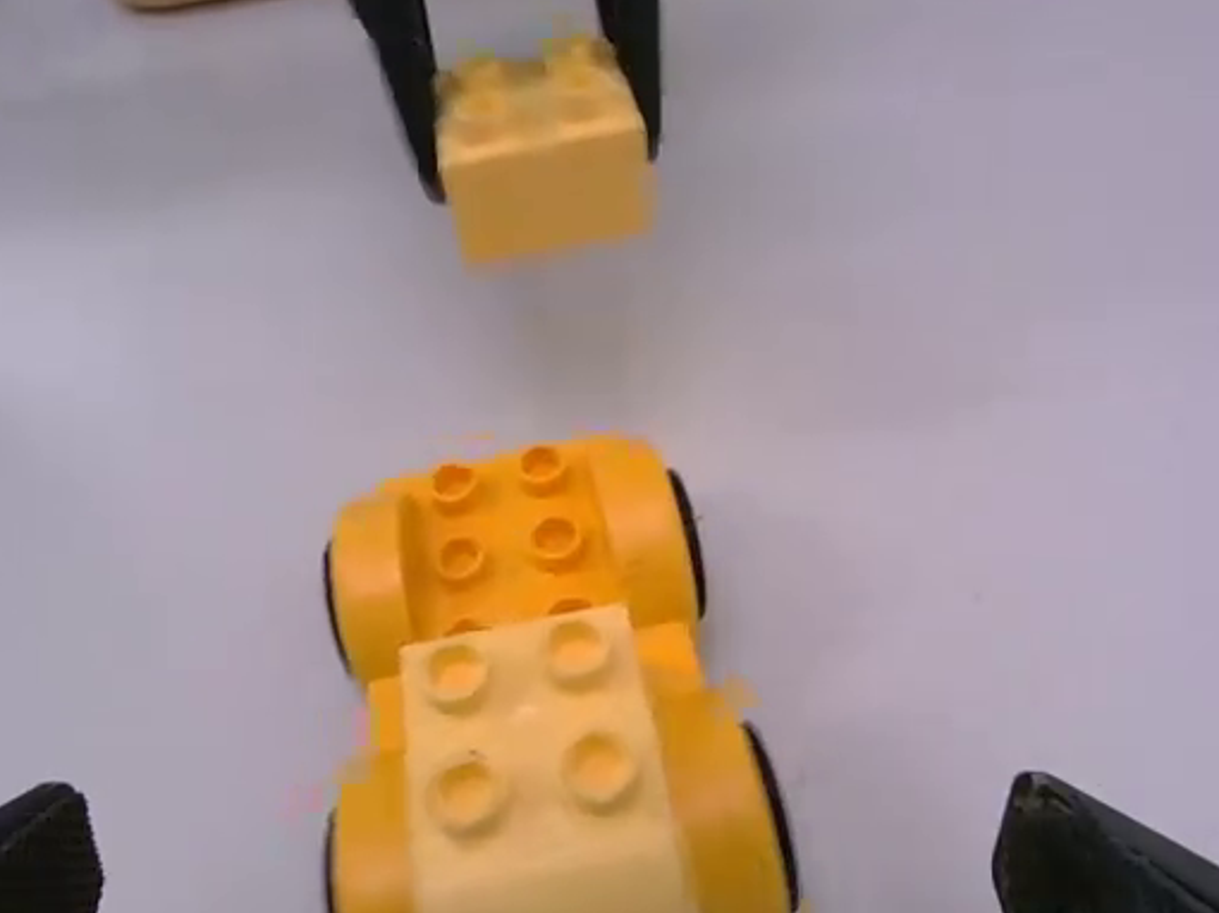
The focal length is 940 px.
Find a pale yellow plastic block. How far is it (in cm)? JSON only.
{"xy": [558, 909], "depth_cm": 10.8}
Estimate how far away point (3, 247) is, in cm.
28.0
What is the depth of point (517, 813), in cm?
11.2
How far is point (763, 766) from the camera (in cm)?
12.6
